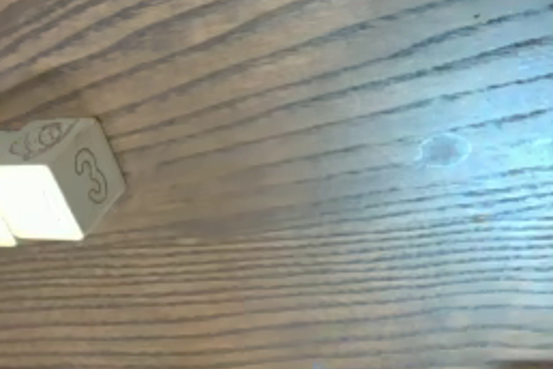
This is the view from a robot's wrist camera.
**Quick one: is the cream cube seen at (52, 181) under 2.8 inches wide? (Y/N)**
Y

